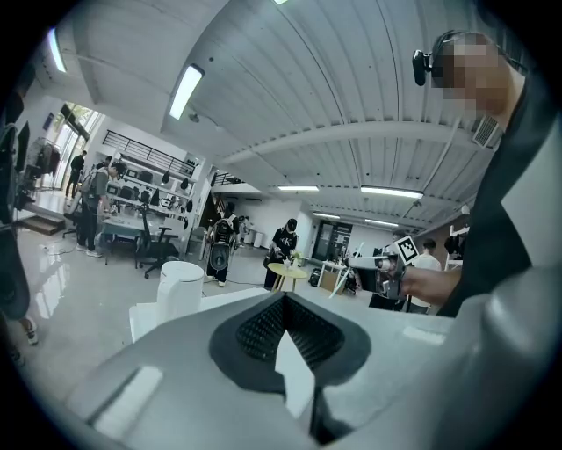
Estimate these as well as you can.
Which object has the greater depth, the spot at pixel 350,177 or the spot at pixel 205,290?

The spot at pixel 350,177

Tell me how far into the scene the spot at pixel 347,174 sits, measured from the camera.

8.8 ft

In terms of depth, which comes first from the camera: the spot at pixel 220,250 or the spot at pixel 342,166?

The spot at pixel 220,250

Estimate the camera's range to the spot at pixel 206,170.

10.3 ft

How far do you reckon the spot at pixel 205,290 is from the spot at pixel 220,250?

2.3 ft

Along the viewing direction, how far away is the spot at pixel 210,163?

10.3 ft

